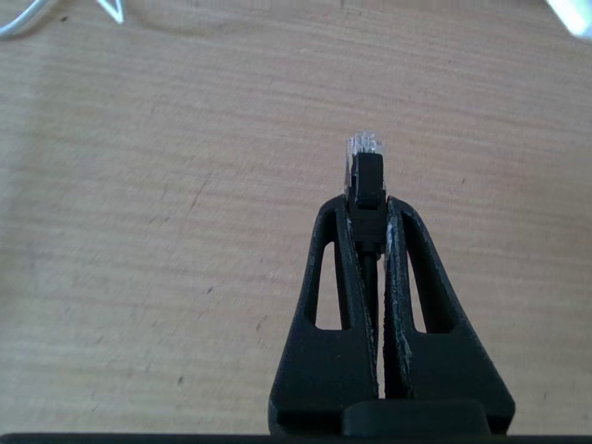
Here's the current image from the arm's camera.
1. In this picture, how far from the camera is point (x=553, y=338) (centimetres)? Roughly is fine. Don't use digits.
seventeen centimetres
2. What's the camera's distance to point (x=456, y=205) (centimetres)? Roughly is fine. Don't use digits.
eighteen centimetres
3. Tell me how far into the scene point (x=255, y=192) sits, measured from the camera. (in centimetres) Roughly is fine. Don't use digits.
eighteen centimetres
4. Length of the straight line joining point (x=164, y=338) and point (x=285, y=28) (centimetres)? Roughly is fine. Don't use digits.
fifteen centimetres
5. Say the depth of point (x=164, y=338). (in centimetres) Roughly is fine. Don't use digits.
seventeen centimetres
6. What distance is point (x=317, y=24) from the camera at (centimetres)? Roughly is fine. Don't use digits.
twenty centimetres
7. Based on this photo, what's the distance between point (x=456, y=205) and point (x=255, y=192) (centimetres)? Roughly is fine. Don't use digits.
nine centimetres
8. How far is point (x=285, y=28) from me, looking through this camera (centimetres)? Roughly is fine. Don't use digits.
twenty centimetres
